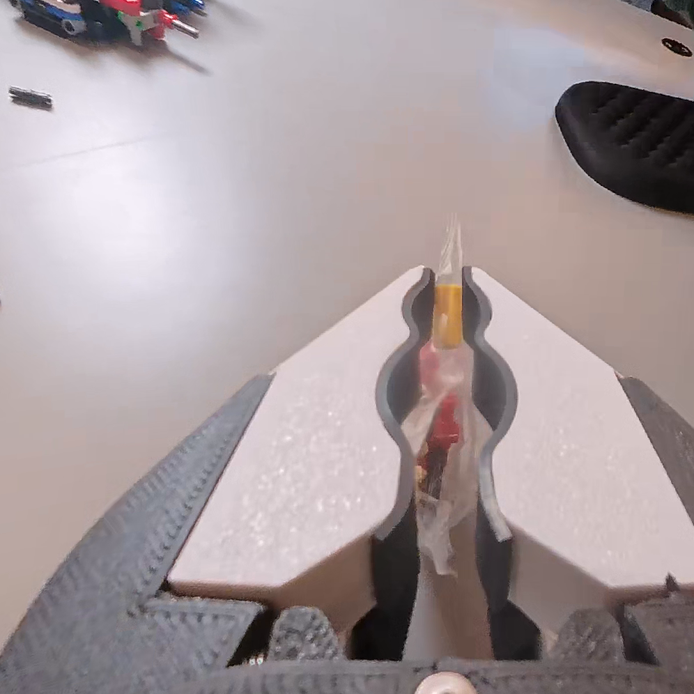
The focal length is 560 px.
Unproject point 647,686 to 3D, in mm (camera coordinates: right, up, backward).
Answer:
(28, -31, -48)

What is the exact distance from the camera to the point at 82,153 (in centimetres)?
27.9

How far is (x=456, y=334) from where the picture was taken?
0.455 ft

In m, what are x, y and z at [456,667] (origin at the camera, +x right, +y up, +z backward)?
(0.011, -0.030, -0.053)

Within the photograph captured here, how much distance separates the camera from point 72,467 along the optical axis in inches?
7.66

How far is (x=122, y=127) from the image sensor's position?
0.29 metres

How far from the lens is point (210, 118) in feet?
1.02

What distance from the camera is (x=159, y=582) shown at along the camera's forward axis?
2.79 inches

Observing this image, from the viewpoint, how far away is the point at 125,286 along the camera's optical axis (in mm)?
238

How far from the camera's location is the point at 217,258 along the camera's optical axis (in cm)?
25.3

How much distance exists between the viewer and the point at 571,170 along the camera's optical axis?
13.38 inches
